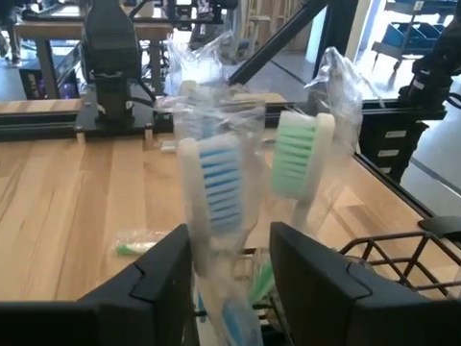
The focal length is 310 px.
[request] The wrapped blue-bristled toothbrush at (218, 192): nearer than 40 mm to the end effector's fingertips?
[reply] Yes.
